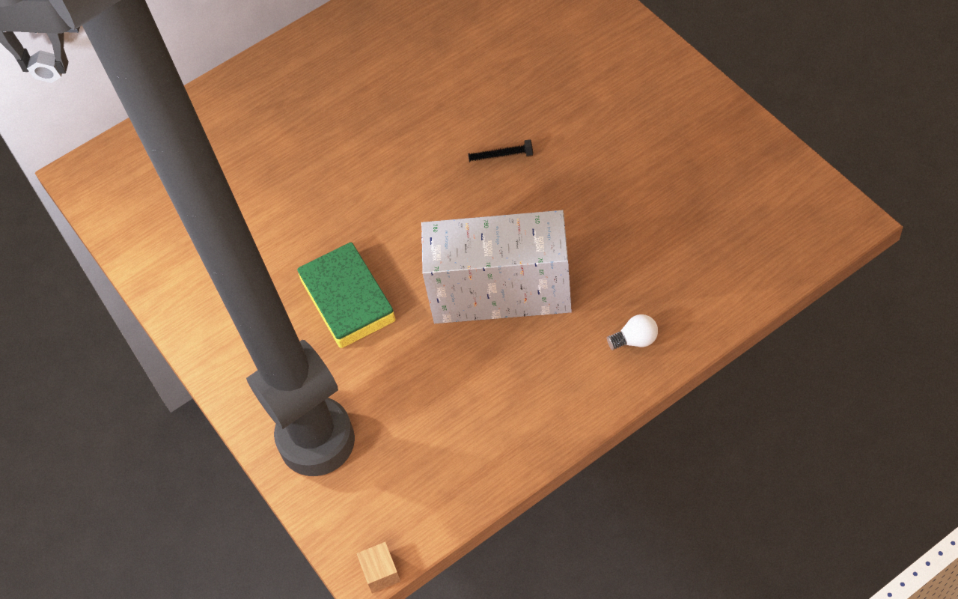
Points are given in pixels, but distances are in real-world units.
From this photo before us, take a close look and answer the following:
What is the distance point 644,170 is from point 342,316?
0.40 m

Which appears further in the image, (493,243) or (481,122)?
(481,122)

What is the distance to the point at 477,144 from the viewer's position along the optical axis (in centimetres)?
166.2

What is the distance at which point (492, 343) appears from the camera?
1.51m

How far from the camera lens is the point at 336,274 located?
1.55 metres

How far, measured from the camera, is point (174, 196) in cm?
110.2

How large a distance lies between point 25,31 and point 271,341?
0.46m

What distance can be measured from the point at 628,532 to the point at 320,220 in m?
0.74

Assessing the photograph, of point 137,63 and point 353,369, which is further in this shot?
point 353,369

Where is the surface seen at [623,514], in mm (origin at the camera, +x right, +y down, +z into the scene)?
(219, 325, 2068)

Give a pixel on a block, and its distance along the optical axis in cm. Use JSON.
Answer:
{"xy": [378, 567], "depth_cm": 135.4}

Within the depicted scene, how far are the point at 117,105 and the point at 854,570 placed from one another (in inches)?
47.84

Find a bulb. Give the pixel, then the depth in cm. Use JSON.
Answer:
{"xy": [635, 333], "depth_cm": 146.6}

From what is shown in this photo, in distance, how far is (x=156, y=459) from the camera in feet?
7.19

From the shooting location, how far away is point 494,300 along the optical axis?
1494mm

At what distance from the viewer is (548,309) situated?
1514 mm

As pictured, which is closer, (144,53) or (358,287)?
(144,53)

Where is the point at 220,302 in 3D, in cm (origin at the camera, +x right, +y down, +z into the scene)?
(-29.7, 0.4, 157.2)

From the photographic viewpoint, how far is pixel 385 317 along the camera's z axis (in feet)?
4.99
